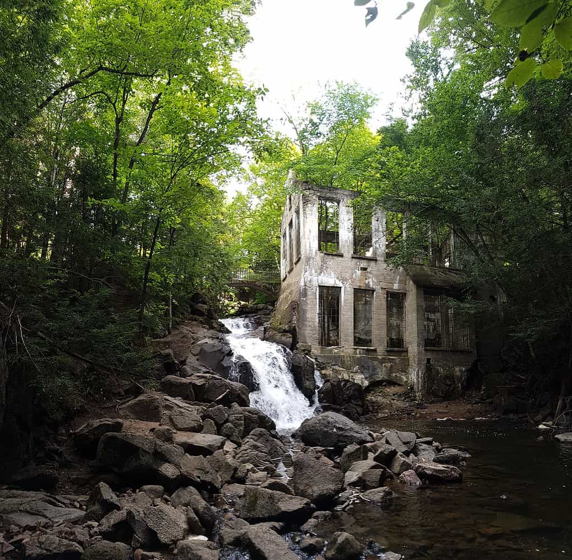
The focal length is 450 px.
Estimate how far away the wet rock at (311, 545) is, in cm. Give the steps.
Endpoints: (298, 545), (324, 545)
Actual size ≈ 29.0 cm
Size in pixels = 324 − 298 = 26 px
Depth = focal length × actual size / size in pixels = 450 × 29.0 / 26 = 501.9 cm
